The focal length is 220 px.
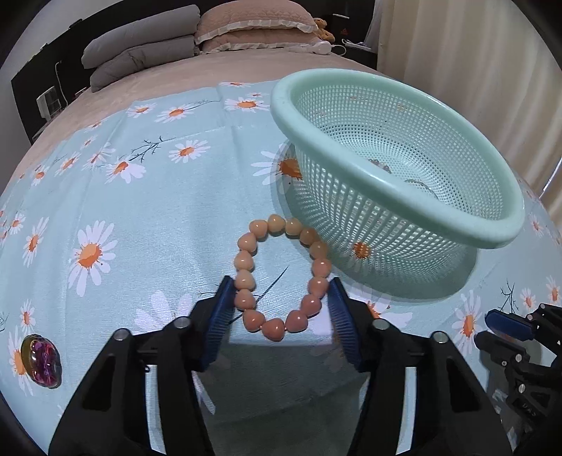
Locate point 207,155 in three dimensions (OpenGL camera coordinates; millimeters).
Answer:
(-66, 66, -182)

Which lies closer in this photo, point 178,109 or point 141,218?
point 141,218

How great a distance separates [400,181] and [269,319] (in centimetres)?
9.1

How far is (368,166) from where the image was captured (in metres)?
0.073

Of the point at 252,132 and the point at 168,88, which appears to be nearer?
the point at 252,132

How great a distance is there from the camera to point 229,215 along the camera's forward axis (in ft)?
0.478

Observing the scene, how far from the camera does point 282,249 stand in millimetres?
135

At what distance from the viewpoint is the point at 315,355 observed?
0.096 metres

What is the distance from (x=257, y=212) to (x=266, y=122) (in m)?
0.133

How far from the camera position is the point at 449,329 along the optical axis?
0.332 ft

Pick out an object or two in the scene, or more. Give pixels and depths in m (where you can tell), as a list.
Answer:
- green basket (397, 165): 0.195 m
- peach bead bracelet (281, 277)

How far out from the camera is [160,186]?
0.157m

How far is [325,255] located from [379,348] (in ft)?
0.236

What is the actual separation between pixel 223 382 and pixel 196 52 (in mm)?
1246

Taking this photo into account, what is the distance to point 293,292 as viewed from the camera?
4.65 inches

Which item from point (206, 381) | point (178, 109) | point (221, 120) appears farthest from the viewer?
point (178, 109)

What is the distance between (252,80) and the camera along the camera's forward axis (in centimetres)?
35.9

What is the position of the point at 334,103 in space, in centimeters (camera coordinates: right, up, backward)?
(5.4, 12.4, -18.5)
